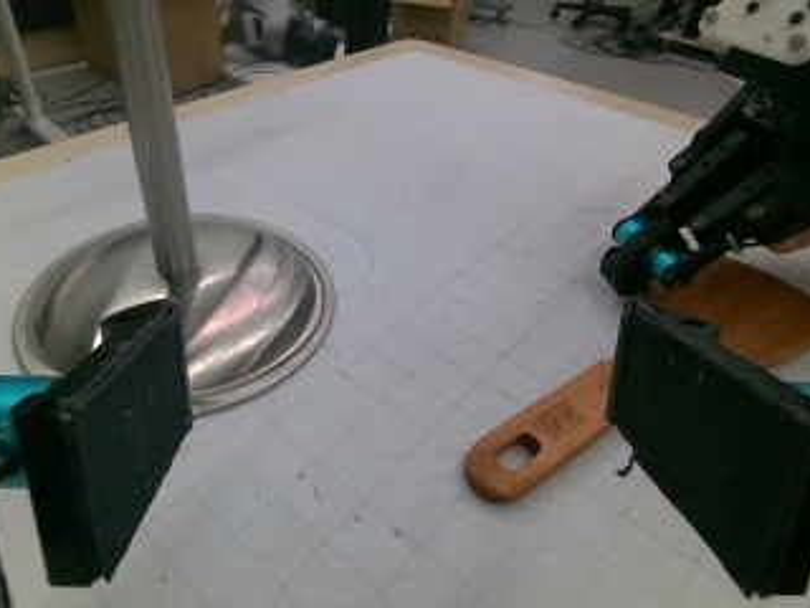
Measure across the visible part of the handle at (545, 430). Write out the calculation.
Physical span ≈ 2.5 cm
Endpoints: (529, 406), (567, 463)
Span in pixels = √((567 - 529)² + (463 - 406)²) = 69 px
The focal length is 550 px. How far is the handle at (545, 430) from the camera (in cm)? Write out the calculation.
Depth = focal length · physical span / span in pixels = 550 · 2.5 / 69 = 19.9 cm
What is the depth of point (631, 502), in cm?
19.6
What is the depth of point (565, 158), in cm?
41.1
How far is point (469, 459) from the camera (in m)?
0.201
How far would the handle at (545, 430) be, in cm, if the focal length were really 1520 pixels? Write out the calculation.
Depth = focal length · physical span / span in pixels = 1520 · 2.5 / 69 = 55.1 cm
